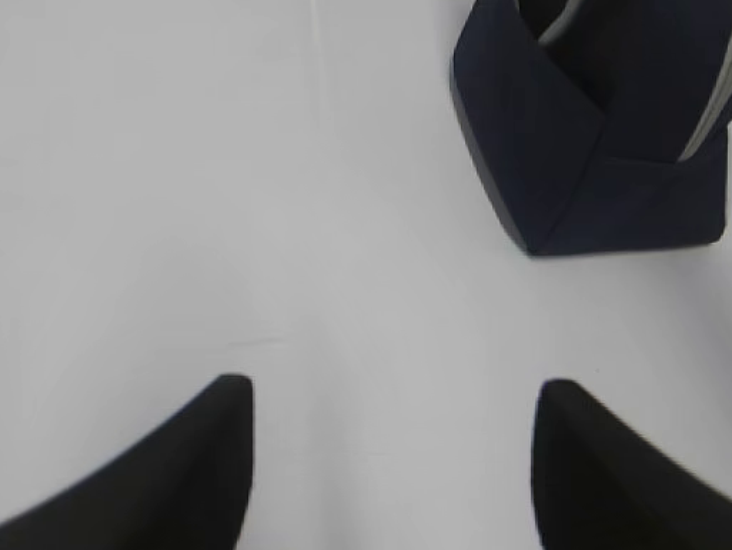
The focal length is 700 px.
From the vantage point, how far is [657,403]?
1.310 ft

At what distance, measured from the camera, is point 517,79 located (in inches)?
17.87

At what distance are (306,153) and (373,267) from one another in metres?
0.120

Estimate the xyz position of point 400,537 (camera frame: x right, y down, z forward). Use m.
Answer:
(0.017, 0.131, 0.352)

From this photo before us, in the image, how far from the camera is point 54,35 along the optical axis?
2.016 feet

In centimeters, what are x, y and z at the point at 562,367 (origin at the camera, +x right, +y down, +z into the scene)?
(11.7, 5.5, 41.4)

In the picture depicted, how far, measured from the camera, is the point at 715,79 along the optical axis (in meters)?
0.356

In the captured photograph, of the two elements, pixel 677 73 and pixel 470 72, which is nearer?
pixel 677 73

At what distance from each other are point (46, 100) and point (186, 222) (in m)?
0.178

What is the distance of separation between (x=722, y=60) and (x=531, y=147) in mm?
123

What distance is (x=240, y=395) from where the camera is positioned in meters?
0.109

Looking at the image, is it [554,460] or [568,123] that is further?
[568,123]

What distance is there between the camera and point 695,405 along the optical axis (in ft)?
1.308

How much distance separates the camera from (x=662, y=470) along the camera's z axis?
0.287 ft

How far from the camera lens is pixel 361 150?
530mm

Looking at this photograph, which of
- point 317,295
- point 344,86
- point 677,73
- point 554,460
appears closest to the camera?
point 554,460

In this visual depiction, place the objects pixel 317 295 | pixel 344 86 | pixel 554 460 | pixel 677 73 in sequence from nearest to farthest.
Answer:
pixel 554 460
pixel 677 73
pixel 317 295
pixel 344 86

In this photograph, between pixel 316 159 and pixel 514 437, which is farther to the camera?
pixel 316 159

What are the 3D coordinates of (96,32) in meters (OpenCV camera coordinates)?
(-0.233, -0.210, 0.617)

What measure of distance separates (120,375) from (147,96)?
0.837ft

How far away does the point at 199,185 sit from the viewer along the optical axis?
1.654ft

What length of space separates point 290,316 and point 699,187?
26.4 centimetres

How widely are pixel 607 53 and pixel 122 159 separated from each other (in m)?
0.341
